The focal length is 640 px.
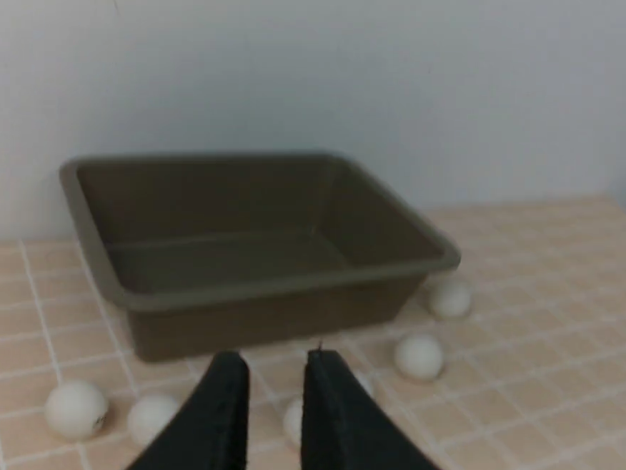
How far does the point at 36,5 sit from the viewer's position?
496 millimetres

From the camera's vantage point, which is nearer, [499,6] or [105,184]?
[105,184]

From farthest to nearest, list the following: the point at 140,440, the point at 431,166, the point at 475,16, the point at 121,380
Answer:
the point at 431,166
the point at 475,16
the point at 121,380
the point at 140,440

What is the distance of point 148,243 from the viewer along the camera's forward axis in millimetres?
630

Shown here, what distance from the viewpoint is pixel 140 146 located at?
1.986 feet

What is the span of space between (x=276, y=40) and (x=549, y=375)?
392 millimetres

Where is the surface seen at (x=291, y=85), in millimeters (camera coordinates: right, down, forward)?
(-21, -149, 646)

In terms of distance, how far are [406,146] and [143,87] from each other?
12.76 inches

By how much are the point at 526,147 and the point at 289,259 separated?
38.1 cm

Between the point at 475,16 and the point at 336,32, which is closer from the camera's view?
the point at 336,32

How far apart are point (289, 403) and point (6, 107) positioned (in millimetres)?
338

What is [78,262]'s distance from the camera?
583 millimetres

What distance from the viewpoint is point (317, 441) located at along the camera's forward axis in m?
0.101

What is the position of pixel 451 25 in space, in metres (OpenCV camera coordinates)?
(0.145, -0.220, 0.694)

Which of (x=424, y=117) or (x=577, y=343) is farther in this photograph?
(x=424, y=117)

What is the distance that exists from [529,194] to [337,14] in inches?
16.86

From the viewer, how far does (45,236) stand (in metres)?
0.610

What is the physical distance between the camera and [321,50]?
2.098 feet

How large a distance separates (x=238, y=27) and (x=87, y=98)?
0.492 feet

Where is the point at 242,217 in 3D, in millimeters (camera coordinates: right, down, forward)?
(-74, -19, 674)

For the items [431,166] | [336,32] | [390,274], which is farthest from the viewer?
[431,166]

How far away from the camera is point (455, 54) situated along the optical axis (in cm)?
71.9

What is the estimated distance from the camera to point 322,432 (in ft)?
0.315
